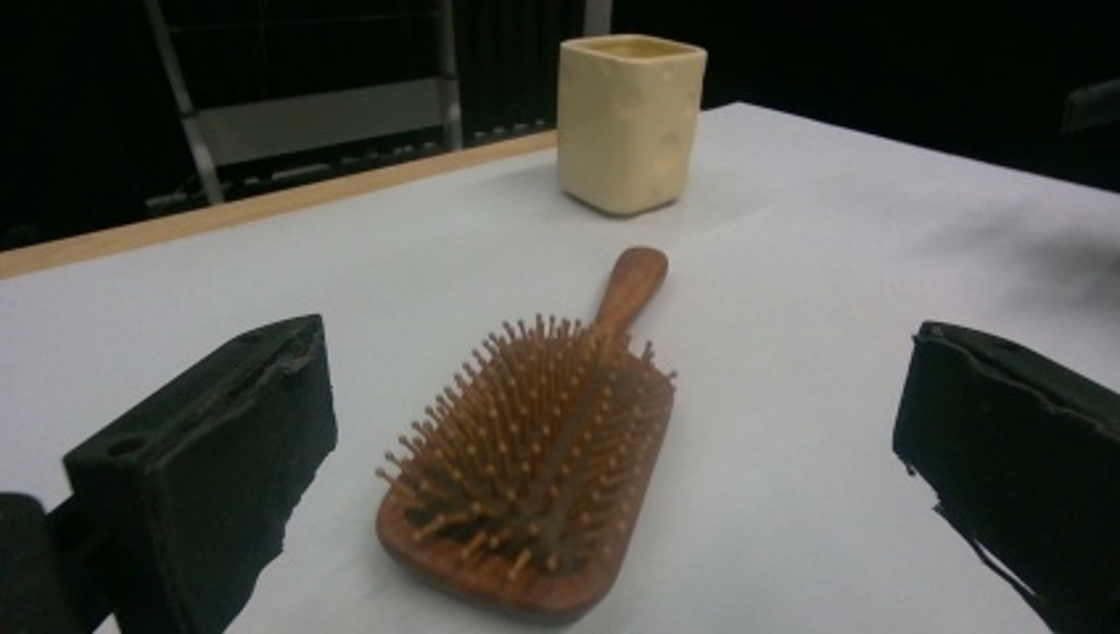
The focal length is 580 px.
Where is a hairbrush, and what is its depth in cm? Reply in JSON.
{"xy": [511, 505], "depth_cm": 17.8}
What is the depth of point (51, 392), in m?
0.257
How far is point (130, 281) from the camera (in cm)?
33.9
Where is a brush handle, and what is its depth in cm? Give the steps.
Pixel: (640, 270)
Endpoints: (610, 280), (648, 299)
Size in pixels = √((648 − 610)² + (299 − 280)²) = 42 px
Physical size ≈ 2.3 cm
Depth = focal length × physical size ÷ size in pixels = 580 × 2.3 ÷ 42 = 31.8 cm
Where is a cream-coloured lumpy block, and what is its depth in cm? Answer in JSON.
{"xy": [632, 75], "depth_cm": 36.5}
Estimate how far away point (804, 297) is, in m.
0.342
